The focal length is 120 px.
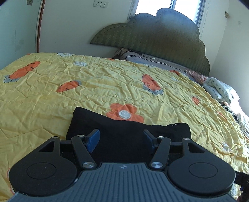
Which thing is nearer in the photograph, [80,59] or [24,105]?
[24,105]

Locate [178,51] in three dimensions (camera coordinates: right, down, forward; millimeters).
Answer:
(827, -781, 1450)

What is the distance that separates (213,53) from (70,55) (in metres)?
2.344

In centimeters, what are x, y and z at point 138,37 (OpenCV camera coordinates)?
(18.8, -83.9, 126.2)

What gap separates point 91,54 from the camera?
4.354 feet

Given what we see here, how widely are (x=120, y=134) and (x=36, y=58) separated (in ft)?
2.050

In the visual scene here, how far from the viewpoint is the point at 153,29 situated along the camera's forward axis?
1221 mm

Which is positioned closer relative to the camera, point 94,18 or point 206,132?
point 206,132

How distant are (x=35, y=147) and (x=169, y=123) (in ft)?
1.125

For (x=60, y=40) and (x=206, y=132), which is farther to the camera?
(x=60, y=40)

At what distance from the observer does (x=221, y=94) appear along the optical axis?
73.9 cm

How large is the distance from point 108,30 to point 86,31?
0.268 m

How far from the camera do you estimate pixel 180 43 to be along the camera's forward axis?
1.373 meters

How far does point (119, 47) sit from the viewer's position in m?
1.327

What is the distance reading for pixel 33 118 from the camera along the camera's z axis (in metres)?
0.207

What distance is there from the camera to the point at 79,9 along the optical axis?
0.958 meters

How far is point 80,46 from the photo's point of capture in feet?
4.075
